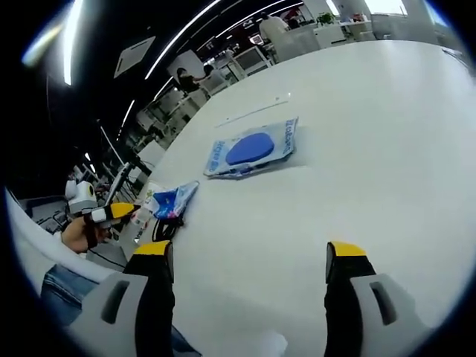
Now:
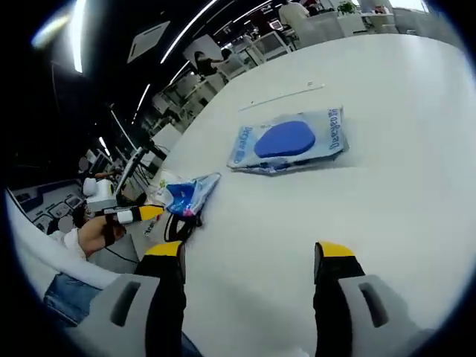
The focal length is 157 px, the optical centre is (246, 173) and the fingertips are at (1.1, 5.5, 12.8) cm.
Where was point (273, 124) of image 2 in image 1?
[242, 137]
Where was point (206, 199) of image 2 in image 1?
[187, 204]
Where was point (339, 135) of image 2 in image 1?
[291, 141]
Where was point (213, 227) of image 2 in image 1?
[193, 226]
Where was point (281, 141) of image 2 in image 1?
[247, 150]
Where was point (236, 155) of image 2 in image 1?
[211, 165]
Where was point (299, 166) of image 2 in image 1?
[259, 169]
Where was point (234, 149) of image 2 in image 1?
[209, 160]
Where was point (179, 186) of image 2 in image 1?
[164, 194]
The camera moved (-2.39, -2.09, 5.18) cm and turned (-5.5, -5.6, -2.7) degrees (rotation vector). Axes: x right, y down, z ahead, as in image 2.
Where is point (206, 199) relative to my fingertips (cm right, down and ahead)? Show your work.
In image 1: (187, 204)
Lens distortion: small
Corrected for the turn = (187, 204) rotated by (5.5, 5.6, 2.7) degrees = (204, 186)
Shift in y = 186 - 199 = -13 px
Pixels from centre = 186 - 173 = 13 px
Depth = (focal length × move down - pixels from centre × move ahead) / shift = (157 × (-2.09) - 13 × 5.18) / (-13) = (-328.13 - 67.34) / (-13) = -395.47 / (-13) = 30.4 cm
Right of the camera ≈ -8.0 cm
Down from the camera ≈ 5.3 cm
Offset = (right, down, depth) - fingertips = (-8.0, 5.3, 30.4) - (1.1, 5.5, 12.8) = (-9.1, -0.2, 17.6) cm
Would the fingertips close on that exact spot? no
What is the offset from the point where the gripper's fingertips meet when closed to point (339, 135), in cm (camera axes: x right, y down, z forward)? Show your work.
In image 1: (291, 141)
Lens distortion: too large to triangulate
Estimated depth ≈ 17.3 cm
Right of the camera ≈ 12.0 cm
Down from the camera ≈ -4.9 cm
Offset = (right, down, depth) - fingertips = (12.0, -4.9, 17.3) - (1.1, 5.5, 12.8) = (10.9, -10.4, 4.5) cm
Would the fingertips close on that exact spot? no
